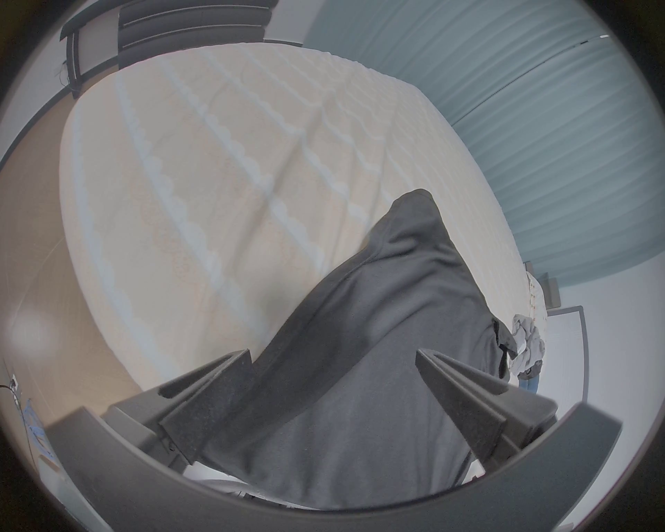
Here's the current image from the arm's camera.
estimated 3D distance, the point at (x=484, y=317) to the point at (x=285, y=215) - 0.409m.
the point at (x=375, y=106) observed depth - 0.308m.
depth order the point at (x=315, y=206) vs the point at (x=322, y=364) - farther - The point at (x=315, y=206).
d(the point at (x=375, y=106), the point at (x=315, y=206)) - 0.340m.
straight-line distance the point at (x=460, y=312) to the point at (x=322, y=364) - 0.254m.
